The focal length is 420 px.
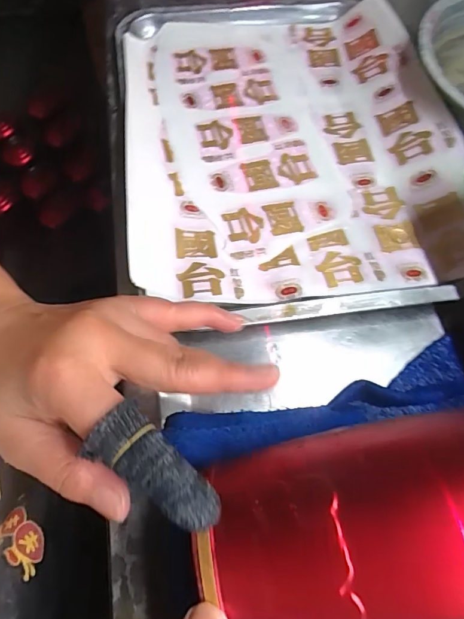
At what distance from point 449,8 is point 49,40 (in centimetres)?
140.5

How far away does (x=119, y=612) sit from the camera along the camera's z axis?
215mm

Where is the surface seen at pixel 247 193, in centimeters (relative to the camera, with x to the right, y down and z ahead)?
(1.2, -9.6, 34.6)

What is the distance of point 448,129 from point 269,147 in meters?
0.14

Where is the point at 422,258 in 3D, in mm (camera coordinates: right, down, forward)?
(142, -39, 329)

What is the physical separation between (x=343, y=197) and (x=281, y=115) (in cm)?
10.2

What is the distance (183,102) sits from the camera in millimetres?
379

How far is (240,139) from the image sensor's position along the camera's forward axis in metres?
0.37

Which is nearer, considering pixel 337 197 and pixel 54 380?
pixel 54 380

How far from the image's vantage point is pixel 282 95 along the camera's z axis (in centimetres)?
39.2

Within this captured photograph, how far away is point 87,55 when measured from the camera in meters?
1.33

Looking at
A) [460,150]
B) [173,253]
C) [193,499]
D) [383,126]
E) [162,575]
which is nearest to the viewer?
[193,499]

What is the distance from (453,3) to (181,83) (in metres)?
0.26

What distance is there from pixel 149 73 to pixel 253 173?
0.15 m

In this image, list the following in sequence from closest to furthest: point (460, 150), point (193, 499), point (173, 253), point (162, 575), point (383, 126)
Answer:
point (193, 499) < point (162, 575) < point (173, 253) < point (460, 150) < point (383, 126)

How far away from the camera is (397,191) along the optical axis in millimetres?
355

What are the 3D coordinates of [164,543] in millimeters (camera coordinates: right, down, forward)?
(-37, 124, 230)

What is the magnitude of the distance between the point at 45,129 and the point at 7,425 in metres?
0.97

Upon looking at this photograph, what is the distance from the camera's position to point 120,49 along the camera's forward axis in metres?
0.38

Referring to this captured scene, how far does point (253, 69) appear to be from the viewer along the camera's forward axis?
15.96 inches

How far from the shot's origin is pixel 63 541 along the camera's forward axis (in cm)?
27.4

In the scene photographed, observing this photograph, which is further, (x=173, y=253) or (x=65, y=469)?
(x=173, y=253)

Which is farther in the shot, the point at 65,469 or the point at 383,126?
the point at 383,126
